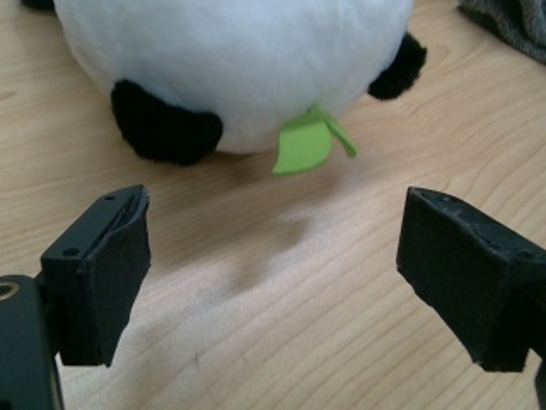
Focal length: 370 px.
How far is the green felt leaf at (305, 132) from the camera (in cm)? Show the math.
Real span ≈ 2.1 cm
Edges: (300, 114), (316, 167)
Span in pixels = sqrt((316 - 300)^2 + (167 - 114)^2) = 55 px
Distance from the camera = focal length * real span / span in pixels = 370 * 2.1 / 55 = 14.1 cm
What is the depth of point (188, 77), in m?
0.118
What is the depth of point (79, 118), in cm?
18.5
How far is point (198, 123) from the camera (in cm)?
12.8
